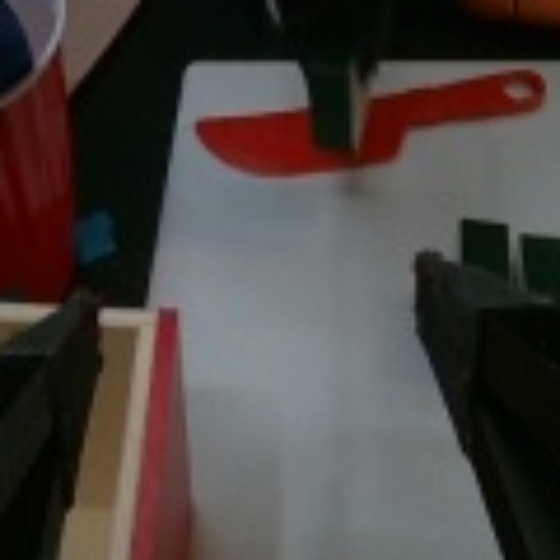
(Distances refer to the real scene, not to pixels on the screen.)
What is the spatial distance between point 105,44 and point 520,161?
10.15 inches

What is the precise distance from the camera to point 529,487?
12.0 centimetres

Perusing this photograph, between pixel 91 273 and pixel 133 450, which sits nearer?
pixel 133 450

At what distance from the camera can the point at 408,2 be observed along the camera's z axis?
1.505 feet

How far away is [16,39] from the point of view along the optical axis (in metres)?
0.236

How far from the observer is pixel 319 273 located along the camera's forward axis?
13.55 inches

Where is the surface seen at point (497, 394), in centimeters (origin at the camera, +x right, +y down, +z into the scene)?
(3.5, 1.4, 11.9)

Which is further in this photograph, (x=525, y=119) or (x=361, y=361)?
(x=525, y=119)

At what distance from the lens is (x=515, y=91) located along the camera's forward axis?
16.05 inches

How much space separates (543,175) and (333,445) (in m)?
0.164

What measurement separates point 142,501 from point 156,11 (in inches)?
13.73

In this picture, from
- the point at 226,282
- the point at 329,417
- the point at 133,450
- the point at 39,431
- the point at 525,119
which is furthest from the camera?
the point at 525,119

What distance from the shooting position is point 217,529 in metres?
0.278

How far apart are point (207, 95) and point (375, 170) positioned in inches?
4.27

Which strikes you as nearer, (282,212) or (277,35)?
(282,212)

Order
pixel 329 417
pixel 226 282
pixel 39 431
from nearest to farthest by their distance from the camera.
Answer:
pixel 39 431 < pixel 329 417 < pixel 226 282

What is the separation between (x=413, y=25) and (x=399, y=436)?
0.760 feet

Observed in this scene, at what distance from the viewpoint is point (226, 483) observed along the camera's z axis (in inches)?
11.35

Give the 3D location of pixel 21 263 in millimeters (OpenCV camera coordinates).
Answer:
(-109, -5, 299)

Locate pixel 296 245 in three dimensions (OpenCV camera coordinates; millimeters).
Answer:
(8, -13, 355)

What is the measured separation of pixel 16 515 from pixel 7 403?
2.4cm

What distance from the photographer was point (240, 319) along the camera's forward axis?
1.087ft

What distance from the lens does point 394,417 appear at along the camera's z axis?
302 mm
